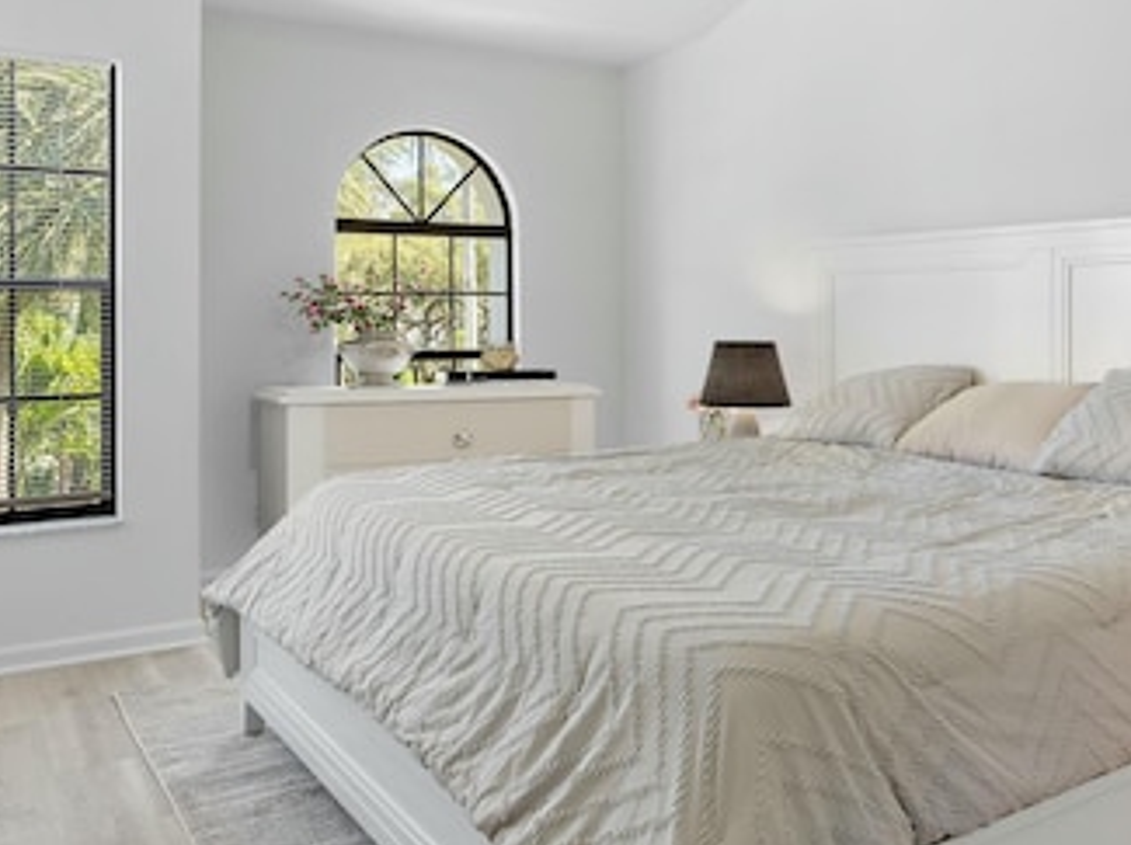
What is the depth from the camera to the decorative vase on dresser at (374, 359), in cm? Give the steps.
Opposite edges: (338, 355), (412, 355)
Physical span across the line of sight ~ 29.8 cm
Span in the image = 412 - 338 = 74 px
Focal length ~ 1110 px
Depth = focal length * physical span / span in the image = 1110 * 29.8 / 74 = 447.0 cm
